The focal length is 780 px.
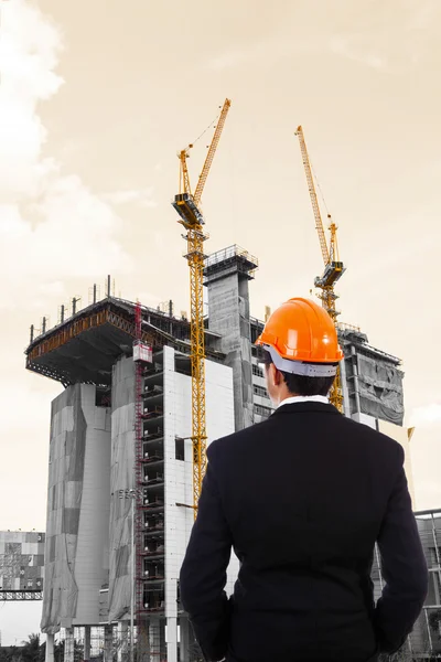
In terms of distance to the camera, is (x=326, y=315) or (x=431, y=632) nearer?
(x=326, y=315)

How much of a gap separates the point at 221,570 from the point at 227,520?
255 mm

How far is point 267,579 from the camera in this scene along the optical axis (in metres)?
3.69

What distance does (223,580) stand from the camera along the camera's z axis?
3.79m

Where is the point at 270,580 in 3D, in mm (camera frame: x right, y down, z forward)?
(236, 1175, 3680)

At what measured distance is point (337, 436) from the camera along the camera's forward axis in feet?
12.8

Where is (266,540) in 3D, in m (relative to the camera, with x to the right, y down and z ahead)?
(0.22, 0.99, 3.69)

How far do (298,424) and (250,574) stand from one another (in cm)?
77

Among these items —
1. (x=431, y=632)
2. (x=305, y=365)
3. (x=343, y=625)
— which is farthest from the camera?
(x=431, y=632)

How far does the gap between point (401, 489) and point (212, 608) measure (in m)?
1.11

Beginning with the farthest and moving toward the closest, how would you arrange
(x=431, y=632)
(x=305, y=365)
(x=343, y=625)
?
1. (x=431, y=632)
2. (x=305, y=365)
3. (x=343, y=625)

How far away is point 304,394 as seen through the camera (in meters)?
4.27

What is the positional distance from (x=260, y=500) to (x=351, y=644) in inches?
30.2

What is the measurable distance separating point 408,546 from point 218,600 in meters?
0.97

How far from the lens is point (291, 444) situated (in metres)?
3.86

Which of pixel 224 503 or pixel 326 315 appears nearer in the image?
pixel 224 503

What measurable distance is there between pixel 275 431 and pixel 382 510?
25.3 inches

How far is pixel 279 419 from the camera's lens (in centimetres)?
401

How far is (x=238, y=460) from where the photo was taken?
12.6 feet

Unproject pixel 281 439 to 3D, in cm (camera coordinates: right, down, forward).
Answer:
(30, 54, 388)

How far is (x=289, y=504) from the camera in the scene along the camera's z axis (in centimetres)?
369

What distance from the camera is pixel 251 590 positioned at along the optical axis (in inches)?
146

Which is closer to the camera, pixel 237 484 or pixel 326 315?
pixel 237 484
